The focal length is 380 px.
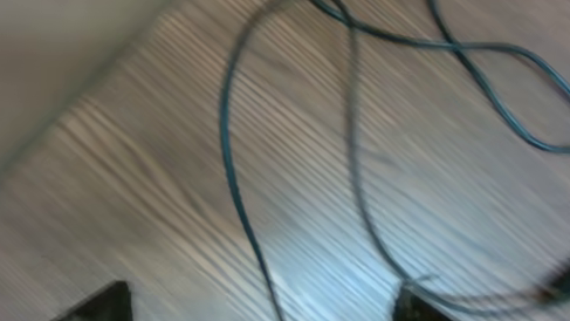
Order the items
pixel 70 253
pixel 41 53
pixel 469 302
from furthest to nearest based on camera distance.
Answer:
1. pixel 469 302
2. pixel 70 253
3. pixel 41 53

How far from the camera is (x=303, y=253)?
0.941 ft

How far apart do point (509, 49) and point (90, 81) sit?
33.4 cm

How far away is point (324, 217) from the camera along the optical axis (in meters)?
0.291

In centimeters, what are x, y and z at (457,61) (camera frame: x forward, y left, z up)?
(31.4, -13.9, 8.0)

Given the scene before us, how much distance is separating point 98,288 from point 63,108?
5.41 inches

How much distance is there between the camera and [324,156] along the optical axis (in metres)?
0.296

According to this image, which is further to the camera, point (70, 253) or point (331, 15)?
point (331, 15)

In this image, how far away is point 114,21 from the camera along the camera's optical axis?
0.283 meters

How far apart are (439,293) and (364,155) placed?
0.121 m

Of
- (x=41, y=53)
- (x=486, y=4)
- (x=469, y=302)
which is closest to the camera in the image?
(x=41, y=53)

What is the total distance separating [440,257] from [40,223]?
11.94 inches

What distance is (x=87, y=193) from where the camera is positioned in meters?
0.275

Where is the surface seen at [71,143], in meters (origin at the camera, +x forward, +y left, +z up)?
(0.278, 0.160, 0.013)

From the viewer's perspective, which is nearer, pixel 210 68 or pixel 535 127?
pixel 210 68

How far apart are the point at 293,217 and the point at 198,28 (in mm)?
164

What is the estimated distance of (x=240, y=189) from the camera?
0.942 ft

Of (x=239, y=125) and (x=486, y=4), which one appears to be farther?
(x=486, y=4)

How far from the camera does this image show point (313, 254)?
28.8 centimetres

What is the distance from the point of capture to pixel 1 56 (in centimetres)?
22.9

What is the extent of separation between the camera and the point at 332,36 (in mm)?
306

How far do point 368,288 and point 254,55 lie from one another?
7.84 inches

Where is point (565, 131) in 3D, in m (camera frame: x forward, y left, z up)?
(0.317, -0.228, 0.023)
